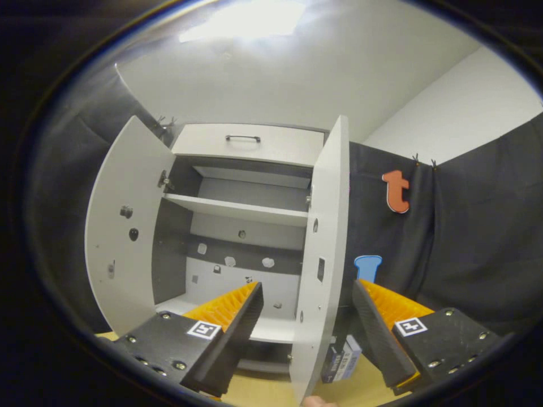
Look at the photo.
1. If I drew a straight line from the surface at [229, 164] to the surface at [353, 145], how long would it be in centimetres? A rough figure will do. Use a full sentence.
In the real scene, the surface at [229, 164] and the surface at [353, 145] are separated by 76 centimetres, point to point.
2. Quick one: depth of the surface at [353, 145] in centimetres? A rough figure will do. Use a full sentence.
Relative to the camera, the surface at [353, 145] sits at a depth of 95 centimetres.
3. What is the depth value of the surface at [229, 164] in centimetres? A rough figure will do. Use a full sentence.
Along the camera's viewing axis, the surface at [229, 164] is 58 centimetres out.
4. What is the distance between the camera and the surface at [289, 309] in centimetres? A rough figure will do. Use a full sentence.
Seen from the camera, the surface at [289, 309] lies at a depth of 70 centimetres.
